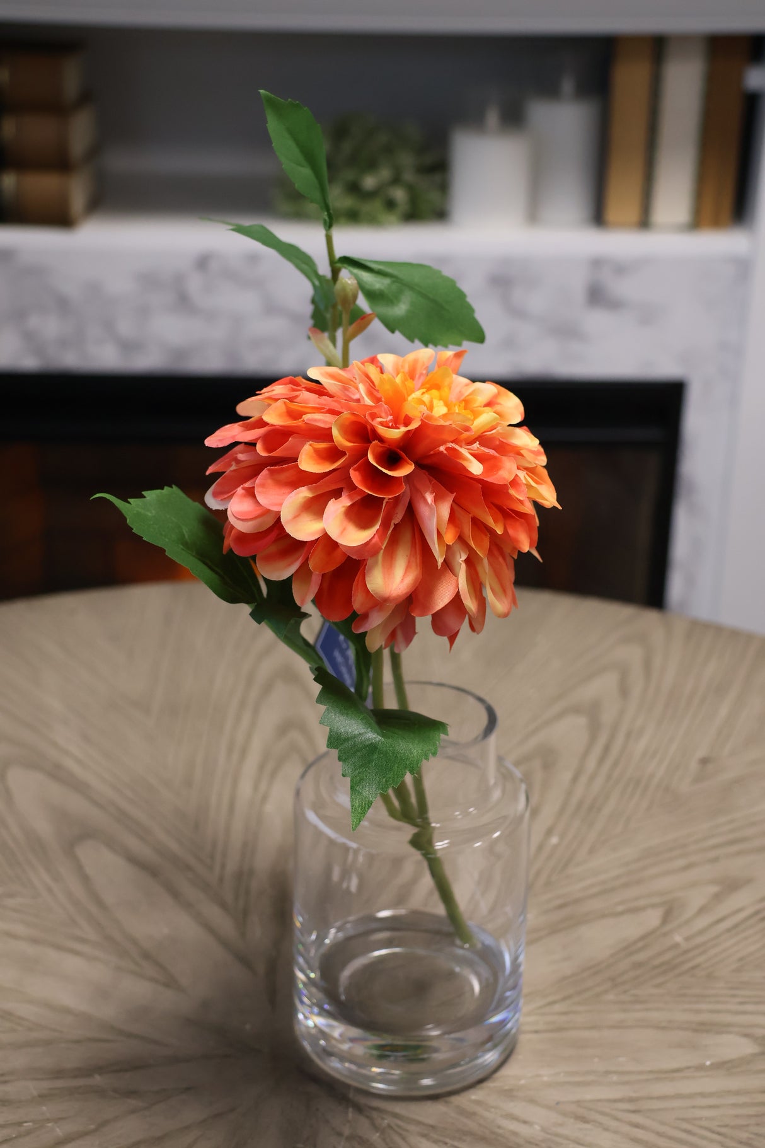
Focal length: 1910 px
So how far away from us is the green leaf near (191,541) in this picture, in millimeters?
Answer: ~839 millimetres
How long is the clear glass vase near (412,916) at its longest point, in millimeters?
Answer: ~195 millimetres
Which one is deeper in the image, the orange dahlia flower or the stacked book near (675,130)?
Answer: the stacked book
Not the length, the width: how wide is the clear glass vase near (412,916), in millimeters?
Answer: ~109 millimetres
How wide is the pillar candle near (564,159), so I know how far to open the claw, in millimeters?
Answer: ~71 millimetres
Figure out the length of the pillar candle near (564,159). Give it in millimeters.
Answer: ~141 millimetres
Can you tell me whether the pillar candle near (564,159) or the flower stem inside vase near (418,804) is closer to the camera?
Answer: the flower stem inside vase
